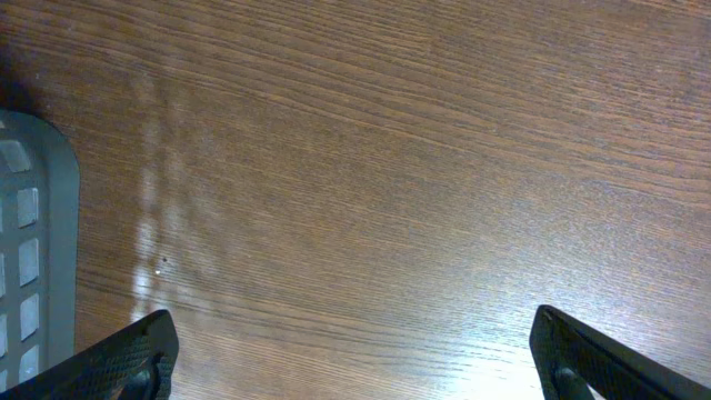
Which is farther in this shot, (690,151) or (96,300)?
(96,300)

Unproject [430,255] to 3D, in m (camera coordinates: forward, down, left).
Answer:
(0.250, 0.038, -0.052)

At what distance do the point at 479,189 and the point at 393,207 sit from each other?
0.06 meters

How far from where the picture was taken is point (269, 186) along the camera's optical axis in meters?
0.25

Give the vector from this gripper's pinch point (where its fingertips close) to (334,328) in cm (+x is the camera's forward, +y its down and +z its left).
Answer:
(17.2, 6.1, 1.5)

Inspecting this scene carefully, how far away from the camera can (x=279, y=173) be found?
0.799 ft

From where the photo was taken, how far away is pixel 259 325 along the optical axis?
0.885ft

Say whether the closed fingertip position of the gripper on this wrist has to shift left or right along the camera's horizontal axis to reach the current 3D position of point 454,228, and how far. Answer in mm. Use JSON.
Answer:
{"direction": "right", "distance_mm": 68}

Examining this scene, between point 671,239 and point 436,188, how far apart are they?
161mm

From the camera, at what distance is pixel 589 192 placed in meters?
0.23

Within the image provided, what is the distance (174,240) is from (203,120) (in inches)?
3.51

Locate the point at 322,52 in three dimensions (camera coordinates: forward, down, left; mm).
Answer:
(225, -92, 21)

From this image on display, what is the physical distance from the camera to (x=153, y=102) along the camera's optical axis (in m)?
0.24

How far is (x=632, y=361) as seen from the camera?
65 mm

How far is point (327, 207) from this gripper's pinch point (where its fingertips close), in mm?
155

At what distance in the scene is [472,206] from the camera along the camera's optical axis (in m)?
0.24

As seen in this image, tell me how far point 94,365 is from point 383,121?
195 mm

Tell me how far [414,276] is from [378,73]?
0.454 ft

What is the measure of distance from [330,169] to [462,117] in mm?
91

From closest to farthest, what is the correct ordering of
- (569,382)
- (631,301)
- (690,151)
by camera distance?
(569,382)
(690,151)
(631,301)

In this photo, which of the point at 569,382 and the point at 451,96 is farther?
the point at 451,96

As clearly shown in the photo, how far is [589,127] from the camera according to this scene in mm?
226

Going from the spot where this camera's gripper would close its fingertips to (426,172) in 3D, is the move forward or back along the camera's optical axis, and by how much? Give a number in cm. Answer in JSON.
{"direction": "forward", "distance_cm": 14.3}

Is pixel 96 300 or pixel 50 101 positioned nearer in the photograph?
pixel 50 101

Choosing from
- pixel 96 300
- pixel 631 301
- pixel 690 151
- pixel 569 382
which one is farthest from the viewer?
pixel 96 300

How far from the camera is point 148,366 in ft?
0.28

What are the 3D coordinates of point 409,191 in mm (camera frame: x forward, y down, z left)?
(241, -6, -36)
